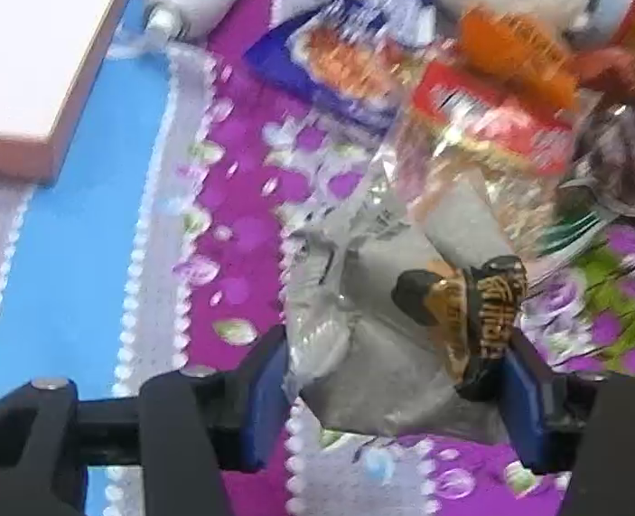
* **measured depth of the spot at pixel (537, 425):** 11 centimeters.
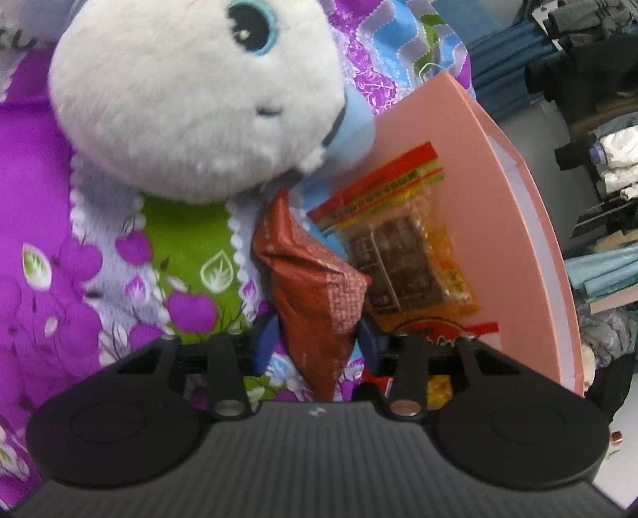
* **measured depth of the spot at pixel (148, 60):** 6 centimeters.
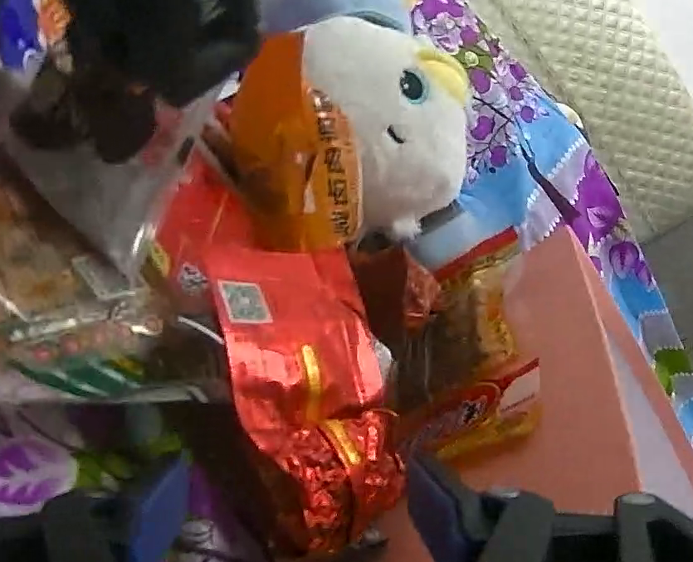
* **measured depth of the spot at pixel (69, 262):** 17 centimeters.
